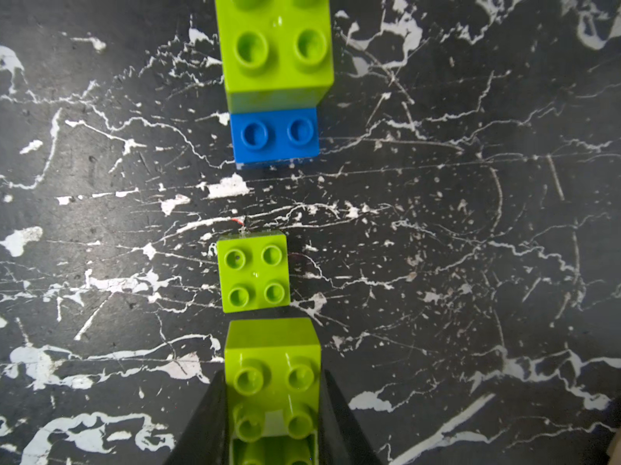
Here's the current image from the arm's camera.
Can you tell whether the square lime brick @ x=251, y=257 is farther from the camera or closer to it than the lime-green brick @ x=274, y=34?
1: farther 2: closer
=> 1
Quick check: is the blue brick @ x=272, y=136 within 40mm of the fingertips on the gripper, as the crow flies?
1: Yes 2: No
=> 2
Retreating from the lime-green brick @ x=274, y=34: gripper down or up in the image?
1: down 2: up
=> 1
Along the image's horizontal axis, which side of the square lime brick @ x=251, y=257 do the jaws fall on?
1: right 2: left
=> 1
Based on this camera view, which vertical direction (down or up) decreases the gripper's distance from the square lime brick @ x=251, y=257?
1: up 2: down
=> 1
